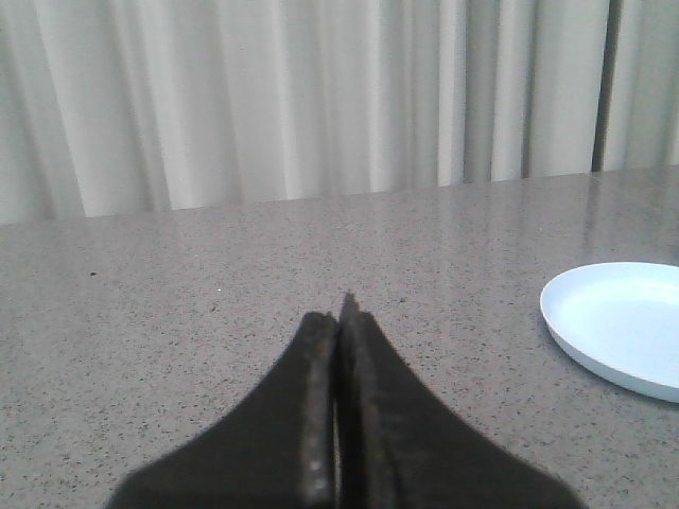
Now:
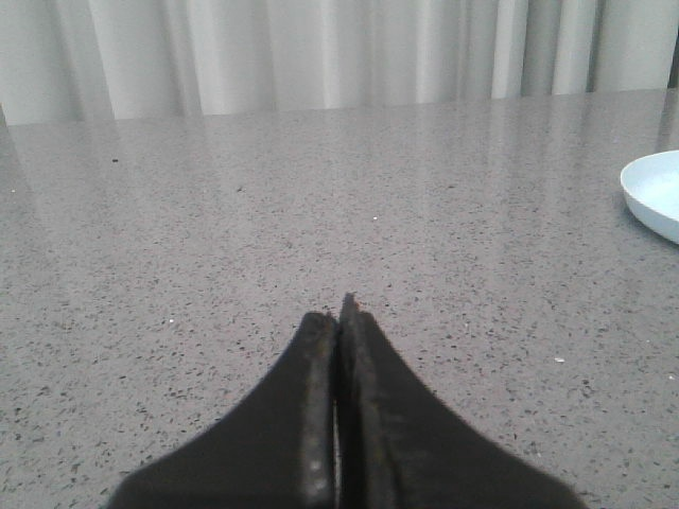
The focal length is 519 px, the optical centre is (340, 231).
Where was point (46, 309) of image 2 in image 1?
[47, 461]
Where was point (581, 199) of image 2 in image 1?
[511, 313]
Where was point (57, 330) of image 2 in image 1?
[61, 485]
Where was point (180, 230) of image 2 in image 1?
[161, 360]
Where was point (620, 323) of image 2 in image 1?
[536, 455]
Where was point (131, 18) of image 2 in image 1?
[102, 125]
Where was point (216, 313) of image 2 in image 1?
hidden
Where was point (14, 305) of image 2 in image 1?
[18, 458]
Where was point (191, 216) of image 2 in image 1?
[170, 343]
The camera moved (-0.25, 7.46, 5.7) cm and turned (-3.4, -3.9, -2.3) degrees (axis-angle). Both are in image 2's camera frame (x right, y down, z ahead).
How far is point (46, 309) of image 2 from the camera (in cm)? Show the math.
In image 1: (47, 461)
Lens distortion: small
Corrected for the turn = (47, 461) rotated by (3.4, 3.9, 2.3) degrees = (90, 407)
Disparity in y = 407 - 309 = 98 px
Pixels from centre = 407 - 231 = 176 px
Depth = (focal length × move down - pixels from centre × move ahead) / disparity = (519 × 7.46 - 176 × 5.7) / 98 = (3871.74 - 1003.2) / 98 = 2868.54 / 98 = 29.3 cm
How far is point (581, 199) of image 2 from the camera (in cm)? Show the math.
In image 1: (511, 313)
Lens distortion: small
Corrected for the turn = (511, 313) rotated by (3.4, 3.9, 2.3) degrees = (547, 291)
Disparity in y = 291 - 199 = 92 px
Pixels from centre = 291 - 231 = 60 px
Depth = (focal length × move down - pixels from centre × move ahead) / disparity = (519 × 7.46 - 60 × 5.7) / 92 = (3871.74 - 342) / 92 = 3529.74 / 92 = 38.4 cm
